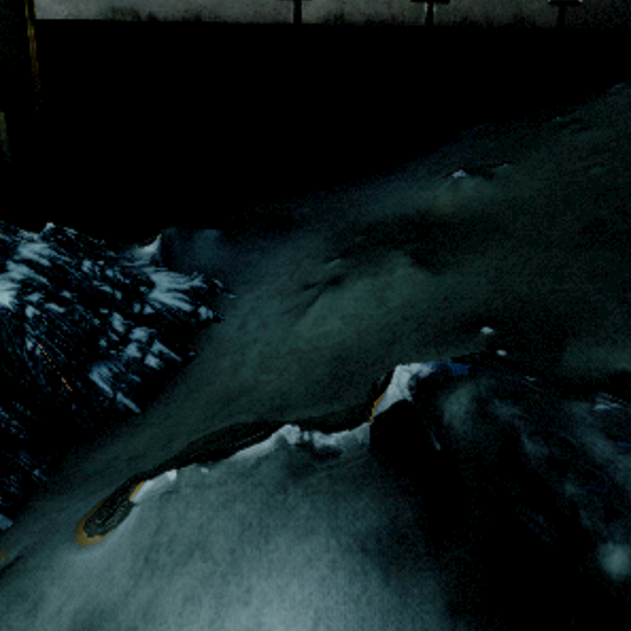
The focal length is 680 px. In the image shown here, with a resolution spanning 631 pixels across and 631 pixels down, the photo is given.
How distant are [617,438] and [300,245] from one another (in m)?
1.66

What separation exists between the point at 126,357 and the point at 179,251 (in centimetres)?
60

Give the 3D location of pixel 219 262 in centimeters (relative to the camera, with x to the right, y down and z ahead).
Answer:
(-35, -20, 243)

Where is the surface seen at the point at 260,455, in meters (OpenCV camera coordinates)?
(-0.10, 0.25, 1.25)

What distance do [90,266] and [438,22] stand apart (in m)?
1.65

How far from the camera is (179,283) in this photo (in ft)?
7.59

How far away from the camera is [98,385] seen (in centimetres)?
197

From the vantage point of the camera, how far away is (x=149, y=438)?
5.90 feet

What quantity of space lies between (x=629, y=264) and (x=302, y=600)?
3.51ft

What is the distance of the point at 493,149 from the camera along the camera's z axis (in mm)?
2702

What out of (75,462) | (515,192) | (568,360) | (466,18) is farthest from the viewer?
(466,18)

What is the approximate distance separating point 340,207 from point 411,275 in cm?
92

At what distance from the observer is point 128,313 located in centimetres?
215

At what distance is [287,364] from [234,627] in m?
0.82

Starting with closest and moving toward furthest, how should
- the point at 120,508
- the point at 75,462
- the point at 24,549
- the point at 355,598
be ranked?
the point at 355,598
the point at 120,508
the point at 24,549
the point at 75,462

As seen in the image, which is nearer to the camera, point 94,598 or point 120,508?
point 94,598

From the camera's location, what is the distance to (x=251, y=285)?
89.9 inches

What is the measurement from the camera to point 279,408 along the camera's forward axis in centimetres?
162

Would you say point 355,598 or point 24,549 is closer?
point 355,598

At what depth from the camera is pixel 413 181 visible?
275 cm

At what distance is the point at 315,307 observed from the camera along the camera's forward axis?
196 centimetres

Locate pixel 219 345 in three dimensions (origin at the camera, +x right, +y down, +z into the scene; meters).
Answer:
(-0.29, 0.08, 2.05)

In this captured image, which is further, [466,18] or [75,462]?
[466,18]
